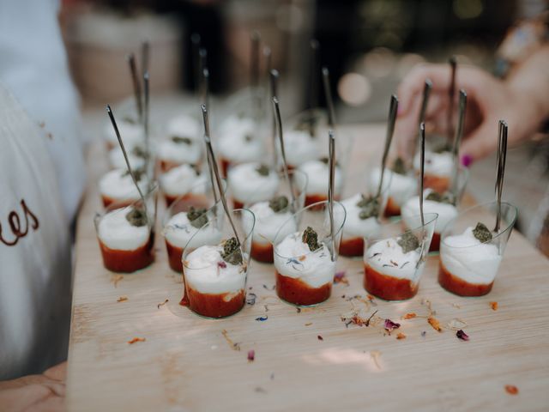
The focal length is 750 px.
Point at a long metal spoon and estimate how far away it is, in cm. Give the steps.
Pixel: (218, 172)
Endpoints: (201, 105), (238, 244)
Size in pixels = √((238 - 201)² + (244 - 105)²) = 144 px
True size ≈ 8.1 cm
Depth = focal length × true size / size in pixels = 750 × 8.1 / 144 = 42.2 cm
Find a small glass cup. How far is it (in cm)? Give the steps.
Pixel: (216, 268)
Endpoints: (204, 316), (233, 210)
Size in pixels = √((233 - 204)² + (316 - 210)²) = 110 px
True size ≈ 6.4 cm
Depth = focal length × true size / size in pixels = 750 × 6.4 / 110 = 43.6 cm
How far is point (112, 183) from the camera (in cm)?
54.6
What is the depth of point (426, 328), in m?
0.439
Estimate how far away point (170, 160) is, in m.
0.613
